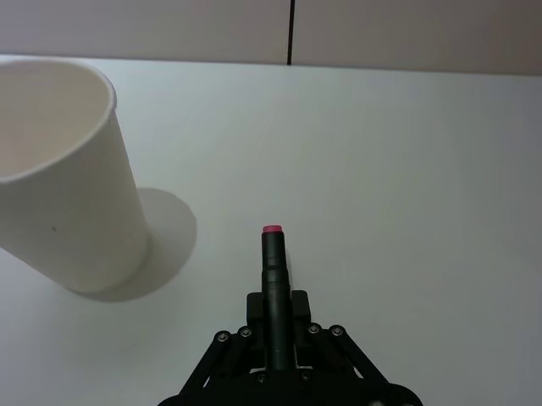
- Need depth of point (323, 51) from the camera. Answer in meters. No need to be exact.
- Maybe 0.37 m.
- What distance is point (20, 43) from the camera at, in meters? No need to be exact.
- I'd estimate 0.38 m.
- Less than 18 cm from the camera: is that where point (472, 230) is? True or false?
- false
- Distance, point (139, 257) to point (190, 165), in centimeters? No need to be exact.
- It comes to 10 cm.
